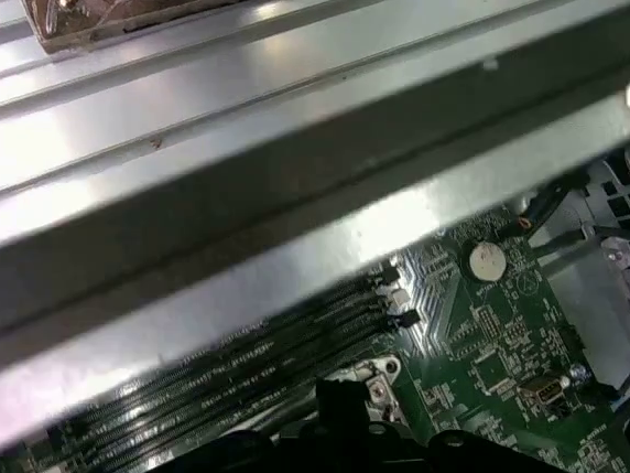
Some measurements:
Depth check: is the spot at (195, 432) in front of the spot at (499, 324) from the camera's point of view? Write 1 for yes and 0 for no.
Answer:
1
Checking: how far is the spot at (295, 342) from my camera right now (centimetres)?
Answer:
It's 19.6cm away.
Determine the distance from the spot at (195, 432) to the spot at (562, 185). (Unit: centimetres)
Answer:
It comes to 22.8cm.
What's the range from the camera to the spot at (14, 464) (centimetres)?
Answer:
It's 17.0cm away.
